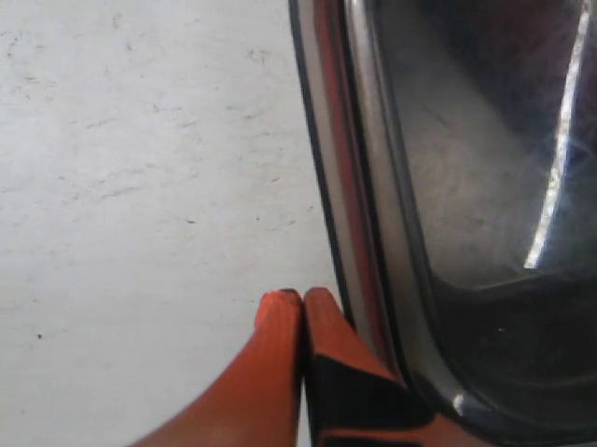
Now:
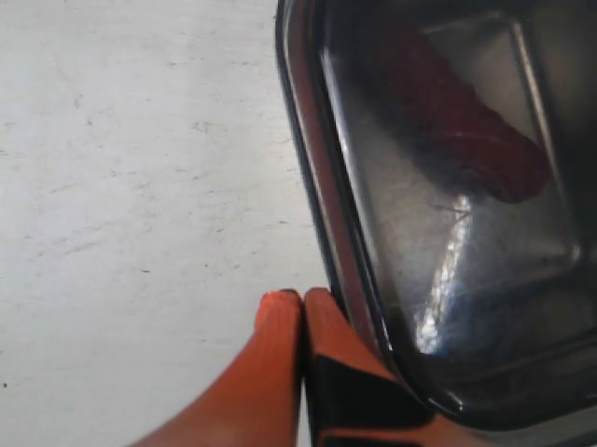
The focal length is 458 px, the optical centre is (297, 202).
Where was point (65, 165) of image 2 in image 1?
[102, 96]
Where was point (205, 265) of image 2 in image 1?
[257, 219]
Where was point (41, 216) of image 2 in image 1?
[76, 154]
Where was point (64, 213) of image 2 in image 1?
[102, 152]
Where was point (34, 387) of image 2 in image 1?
[70, 341]
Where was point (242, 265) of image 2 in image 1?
[299, 221]
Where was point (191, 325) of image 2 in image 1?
[240, 284]
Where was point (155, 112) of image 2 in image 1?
[203, 36]
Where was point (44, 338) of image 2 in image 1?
[81, 289]
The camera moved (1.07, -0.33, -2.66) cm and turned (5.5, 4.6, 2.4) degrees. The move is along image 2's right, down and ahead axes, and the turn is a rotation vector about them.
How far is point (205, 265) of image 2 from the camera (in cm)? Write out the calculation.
In image 1: (257, 219)
Lens distortion: small
Corrected for the turn = (257, 219) rotated by (-5.5, -4.6, -2.4) degrees = (221, 266)
Shift in x = 221 - 205 = 16 px
Pixels from centre = 221 - 297 = -76 px
Depth = (focal length * move right - pixels from centre * move ahead) / shift = (458 * 1.07 - (-76) * (-2.66)) / 16 = (490.06 - 202.16) / 16 = 287.9 / 16 = 18.0 cm
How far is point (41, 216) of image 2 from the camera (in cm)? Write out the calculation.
In image 1: (76, 154)
Lens distortion: small
Corrected for the turn = (76, 154) rotated by (-5.5, -4.6, -2.4) degrees = (29, 207)
Shift in x = 29 - 41 = -12 px
Pixels from centre = 29 - 297 = -268 px
Depth = (focal length * move right - pixels from centre * move ahead) / shift = (458 * 1.07 - (-268) * (-2.66)) / (-12) = (490.06 - 712.88) / (-12) = -222.82 / (-12) = 18.6 cm
